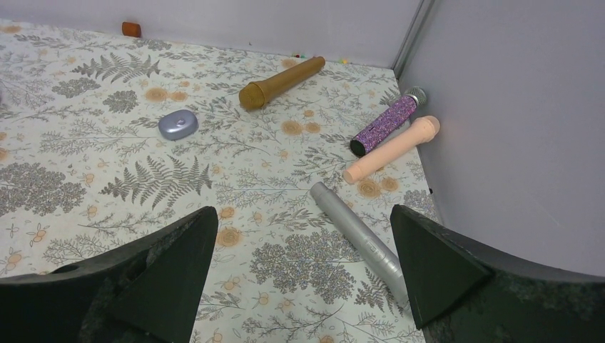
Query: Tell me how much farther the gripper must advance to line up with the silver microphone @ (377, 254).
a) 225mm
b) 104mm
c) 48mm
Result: b) 104mm
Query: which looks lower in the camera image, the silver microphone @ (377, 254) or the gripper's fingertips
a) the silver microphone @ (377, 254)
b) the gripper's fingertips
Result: a) the silver microphone @ (377, 254)
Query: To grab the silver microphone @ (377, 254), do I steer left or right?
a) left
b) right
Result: b) right
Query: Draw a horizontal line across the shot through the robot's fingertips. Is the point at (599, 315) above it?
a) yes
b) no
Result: b) no
